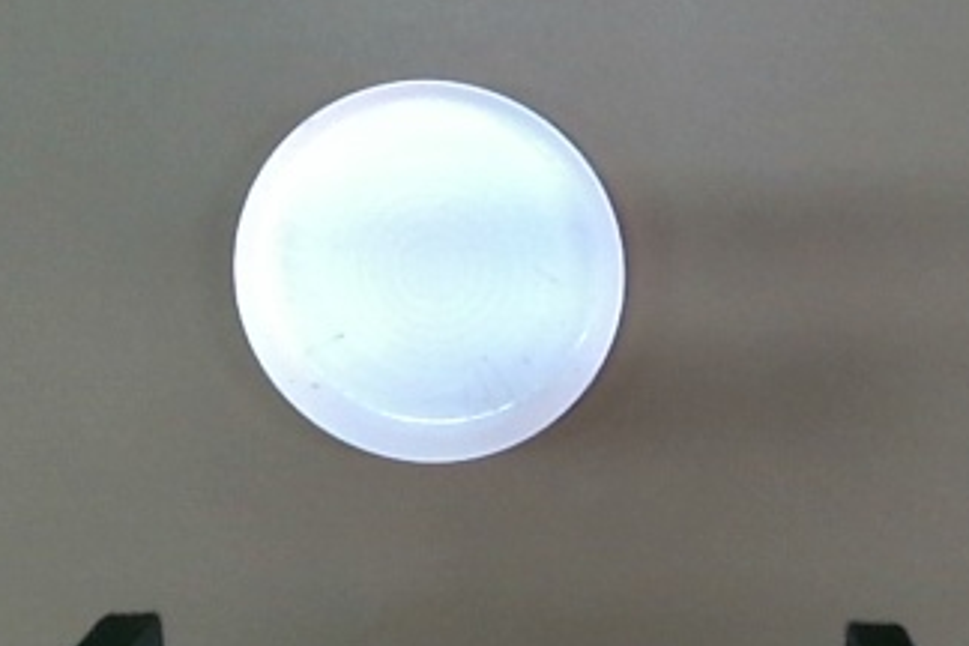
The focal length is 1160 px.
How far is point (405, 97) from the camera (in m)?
0.54
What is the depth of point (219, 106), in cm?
55.1
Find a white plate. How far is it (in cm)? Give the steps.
Pixel: (426, 267)
Opposite edges: (234, 272), (623, 272)
Size in pixels = 623 - 234 = 389 px
True size ~ 18.4 cm
Depth = focal length * true size / size in pixels = 1160 * 18.4 / 389 = 54.9 cm
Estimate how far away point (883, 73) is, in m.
0.55
